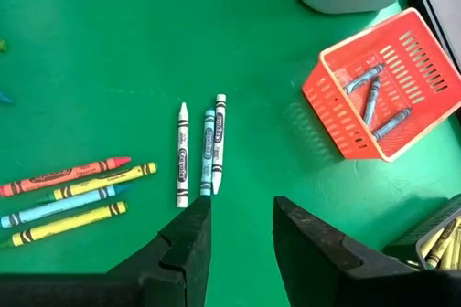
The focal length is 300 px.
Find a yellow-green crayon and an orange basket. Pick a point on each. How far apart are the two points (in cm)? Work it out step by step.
Yellow-green crayon: pixel (41, 232), depth ≈ 20.9 cm
Orange basket: pixel (425, 87), depth ≈ 33.1 cm
Gap in the image plane ≈ 38.1 cm
Depth gap = 33.1 − 20.9 = 12.2 cm
Straight-line distance = √(gap in the image plane² + depth gap²) = √(38.1² + 12.2²) = 40.0 cm
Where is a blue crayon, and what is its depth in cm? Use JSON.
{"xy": [37, 213], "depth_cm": 21.1}
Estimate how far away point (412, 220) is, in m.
0.319
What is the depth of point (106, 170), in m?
0.233
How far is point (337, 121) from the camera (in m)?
0.284
